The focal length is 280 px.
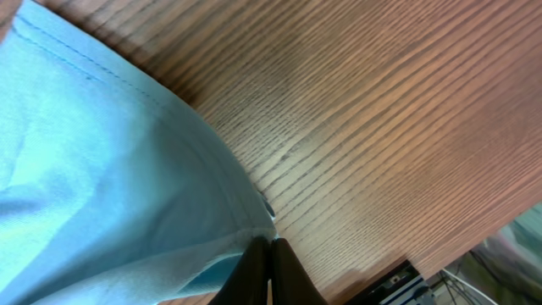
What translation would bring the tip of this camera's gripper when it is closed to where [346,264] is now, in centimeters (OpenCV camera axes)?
(7.6, 7.6, 17.2)

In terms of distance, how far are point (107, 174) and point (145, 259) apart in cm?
6.1

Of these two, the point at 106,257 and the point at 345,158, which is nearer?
the point at 106,257

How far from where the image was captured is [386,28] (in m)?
0.17

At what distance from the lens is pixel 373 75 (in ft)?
0.61

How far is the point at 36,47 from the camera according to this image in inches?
5.12

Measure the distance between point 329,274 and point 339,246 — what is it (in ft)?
0.11

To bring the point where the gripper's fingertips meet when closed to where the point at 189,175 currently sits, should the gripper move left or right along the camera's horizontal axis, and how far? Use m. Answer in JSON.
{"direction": "left", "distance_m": 0.048}

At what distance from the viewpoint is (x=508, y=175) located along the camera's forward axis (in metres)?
0.27

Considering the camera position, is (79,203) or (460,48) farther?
(460,48)

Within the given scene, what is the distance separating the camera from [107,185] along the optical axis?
162mm

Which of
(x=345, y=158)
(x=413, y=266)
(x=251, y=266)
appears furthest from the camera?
(x=413, y=266)

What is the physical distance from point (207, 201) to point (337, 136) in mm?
101

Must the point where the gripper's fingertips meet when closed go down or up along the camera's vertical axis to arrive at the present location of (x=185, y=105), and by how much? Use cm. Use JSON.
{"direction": "up", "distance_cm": 6.1}

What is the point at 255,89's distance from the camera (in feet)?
0.55

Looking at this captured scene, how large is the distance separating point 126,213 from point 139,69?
0.288 ft

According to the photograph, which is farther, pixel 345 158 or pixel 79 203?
pixel 345 158

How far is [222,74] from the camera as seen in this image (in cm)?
15.9

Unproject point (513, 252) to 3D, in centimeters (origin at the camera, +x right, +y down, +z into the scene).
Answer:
(92.9, 38.1, 103.2)

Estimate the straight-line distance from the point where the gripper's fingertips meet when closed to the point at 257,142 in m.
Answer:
0.10

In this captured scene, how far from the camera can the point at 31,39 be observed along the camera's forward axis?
12.9 centimetres

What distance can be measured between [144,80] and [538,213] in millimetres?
1087

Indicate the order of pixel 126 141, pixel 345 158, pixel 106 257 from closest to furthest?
pixel 126 141
pixel 106 257
pixel 345 158

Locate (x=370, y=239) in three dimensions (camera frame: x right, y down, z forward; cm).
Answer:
(9.7, 8.3, 25.9)

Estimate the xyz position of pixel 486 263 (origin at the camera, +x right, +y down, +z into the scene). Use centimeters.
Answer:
(101.0, 51.7, 126.0)

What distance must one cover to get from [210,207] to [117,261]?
72 mm

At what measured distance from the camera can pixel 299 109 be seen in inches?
7.16
